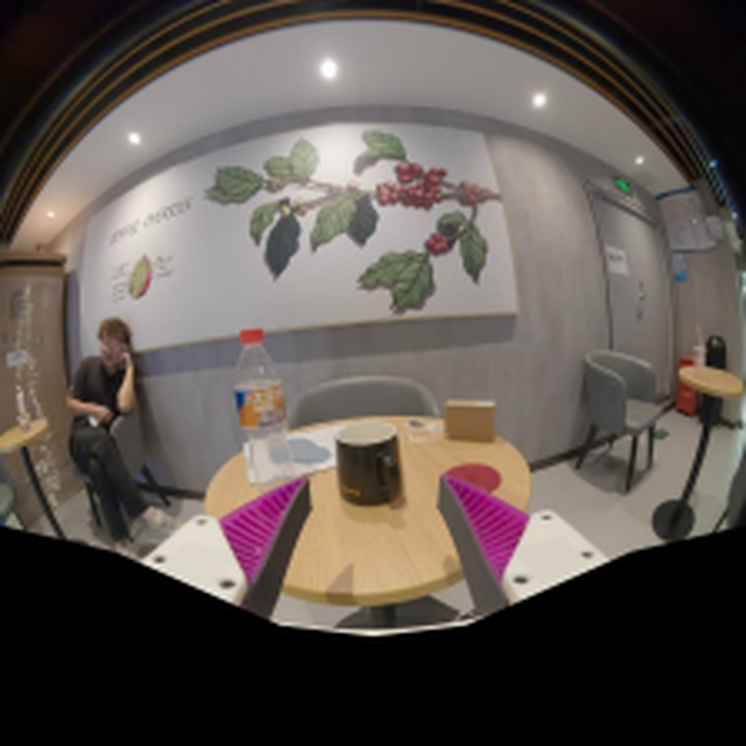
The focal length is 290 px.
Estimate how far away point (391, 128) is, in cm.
124.7
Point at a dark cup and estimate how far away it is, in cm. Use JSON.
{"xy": [368, 467], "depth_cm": 35.5}
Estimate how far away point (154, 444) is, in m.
1.50
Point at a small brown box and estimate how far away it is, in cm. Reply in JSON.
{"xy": [471, 421], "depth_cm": 54.1}
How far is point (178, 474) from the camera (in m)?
1.55
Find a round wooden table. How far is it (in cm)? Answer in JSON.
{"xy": [368, 554], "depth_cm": 26.9}
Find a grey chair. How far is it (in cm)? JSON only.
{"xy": [361, 401], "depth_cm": 136.4}
